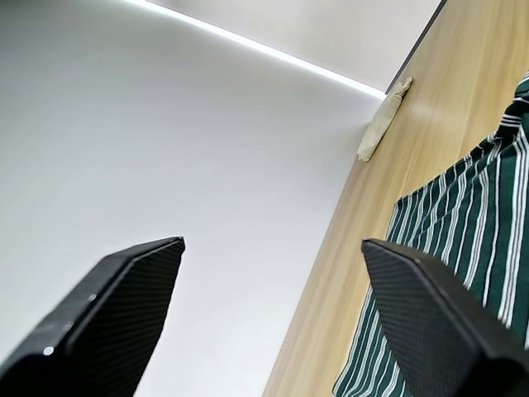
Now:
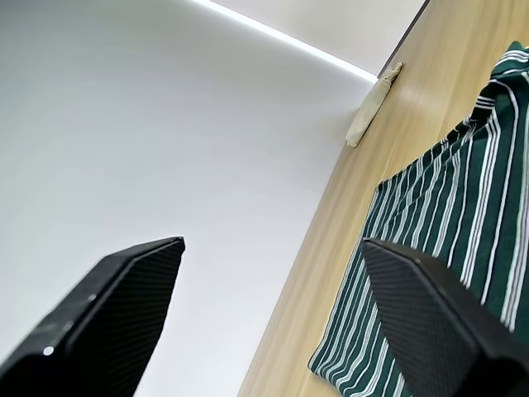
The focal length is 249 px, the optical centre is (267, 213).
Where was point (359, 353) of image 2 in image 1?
[389, 382]
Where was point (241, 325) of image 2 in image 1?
[256, 345]
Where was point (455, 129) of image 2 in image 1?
[479, 146]
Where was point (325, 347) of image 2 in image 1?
[350, 372]
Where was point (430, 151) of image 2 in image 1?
[452, 168]
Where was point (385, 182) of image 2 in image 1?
[405, 198]
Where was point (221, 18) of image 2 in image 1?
[232, 41]
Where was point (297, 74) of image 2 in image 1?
[306, 91]
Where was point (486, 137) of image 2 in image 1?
[515, 156]
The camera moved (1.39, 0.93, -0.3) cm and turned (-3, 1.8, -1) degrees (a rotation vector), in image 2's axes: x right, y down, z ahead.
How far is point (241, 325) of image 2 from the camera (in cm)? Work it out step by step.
Match in image 1: (256, 345)
Lens distortion: small
Without the rotation = (256, 345) rotated by (3, -1.8, 1) degrees = (246, 329)
Shift in x = 246 - 241 = 5 px, too small to triangulate
Depth by eye ≈ 64.5 cm
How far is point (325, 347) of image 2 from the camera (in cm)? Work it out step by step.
Match in image 1: (350, 372)
Lens distortion: small
Without the rotation = (350, 372) rotated by (3, -1.8, 1) degrees = (336, 354)
Shift in x = 336 - 325 = 11 px
Pixels from centre = 336 - 267 = 69 px
Depth = (focal length × move right - pixels from centre × move ahead) / shift = (249 × 1.39 - 69 × (-0.3)) / 11 = (346.11 - (-20.7)) / 11 = 366.81 / 11 = 33.3 cm
